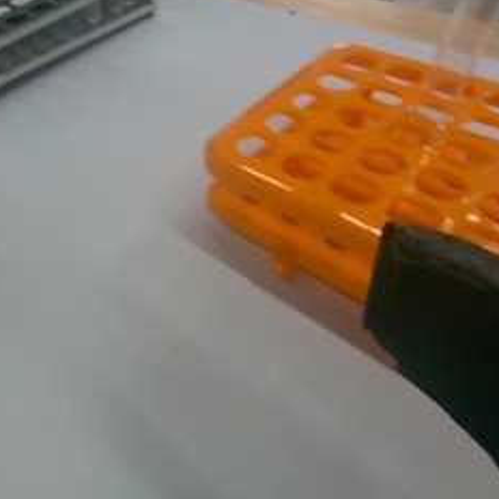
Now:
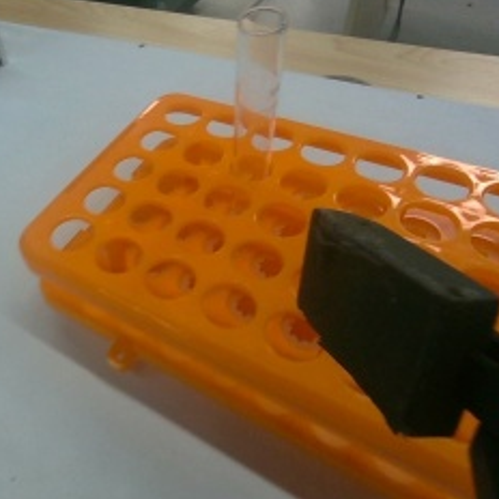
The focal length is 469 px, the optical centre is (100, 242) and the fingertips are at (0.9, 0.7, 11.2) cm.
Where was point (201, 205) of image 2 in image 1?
[381, 136]
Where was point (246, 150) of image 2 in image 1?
[427, 96]
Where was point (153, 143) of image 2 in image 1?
[331, 82]
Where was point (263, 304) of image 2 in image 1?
[450, 219]
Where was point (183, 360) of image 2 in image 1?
[351, 269]
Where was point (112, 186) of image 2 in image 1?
[292, 113]
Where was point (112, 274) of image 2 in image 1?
[300, 179]
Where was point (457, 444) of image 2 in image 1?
out of view
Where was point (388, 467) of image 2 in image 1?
out of view
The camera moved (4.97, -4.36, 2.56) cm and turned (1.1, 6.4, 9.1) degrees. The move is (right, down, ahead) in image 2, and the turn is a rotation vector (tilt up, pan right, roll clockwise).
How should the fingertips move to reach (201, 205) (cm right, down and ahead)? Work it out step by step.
Match in image 1: (381, 136)
Lens distortion: small
Without the rotation = (381, 136) rotated by (-1.1, -6.4, -9.1) degrees = (295, 114)
Disparity in x = 295 - 201 = 94 px
Pixels from centre = 295 - 100 = 195 px
Depth = (focal length * move right - pixels from centre * move ahead) / disparity = (469 * 4.97 - 195 * 2.56) / 94 = (2330.93 - 499.2) / 94 = 1831.73 / 94 = 19.5 cm
Right of the camera = (x - centre x) * depth / focal length = (201 - 100) * 19.5 / 469 = 4.2 cm
Down from the camera = (y - centre y) * depth / focal length = (205 - 242) * 19.5 / 469 = -1.5 cm
From the fingertips = (right, down, depth) - fingertips = (4.2, -1.5, 19.5) - (0.9, 0.7, 11.2) = (3.3, -2.2, 8.3) cm
Would the fingertips close on that exact spot? no
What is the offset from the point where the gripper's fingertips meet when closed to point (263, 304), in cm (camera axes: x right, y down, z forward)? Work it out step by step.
Match in image 1: (450, 219)
Lens distortion: small
Without the rotation = (450, 219) rotated by (-1.1, -6.4, -9.1) degrees = (368, 182)
Disparity in y = 182 - 304 = -122 px
Pixels from centre = 182 - 242 = -60 px
Depth = (focal length * move down - pixels from centre * move ahead) / disparity = (469 * (-4.36) - (-60) * 2.56) / (-122) = (-2044.84 - (-153.6)) / (-122) = -1891.24 / (-122) = 15.5 cm
Right of the camera = (x - centre x) * depth / focal length = (263 - 100) * 15.5 / 469 = 5.4 cm
Down from the camera = (y - centre y) * depth / focal length = (304 - 242) * 15.5 / 469 = 2.0 cm
From the fingertips = (right, down, depth) - fingertips = (5.4, 2.0, 15.5) - (0.9, 0.7, 11.2) = (4.5, 1.3, 4.3) cm
Would the fingertips close on that exact spot? no
